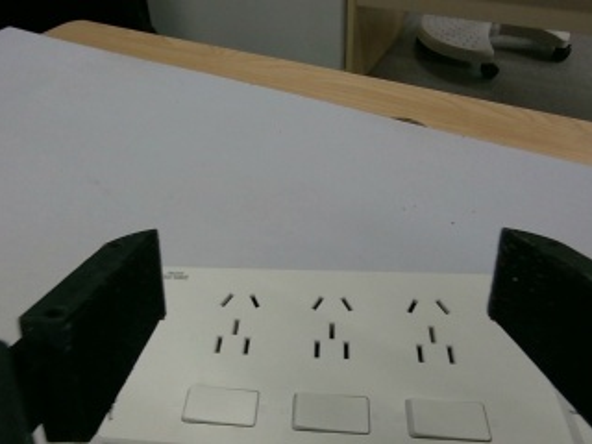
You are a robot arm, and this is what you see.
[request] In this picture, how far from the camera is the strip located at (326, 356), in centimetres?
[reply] 17.2 cm
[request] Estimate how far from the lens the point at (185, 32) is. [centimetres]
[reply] 164.7 cm
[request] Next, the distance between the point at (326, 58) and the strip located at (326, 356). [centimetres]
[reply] 145.7 cm
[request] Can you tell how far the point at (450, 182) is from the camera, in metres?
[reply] 0.278 m
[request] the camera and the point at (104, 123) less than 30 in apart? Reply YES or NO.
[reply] YES
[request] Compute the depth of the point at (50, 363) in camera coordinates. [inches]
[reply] 2.4 in
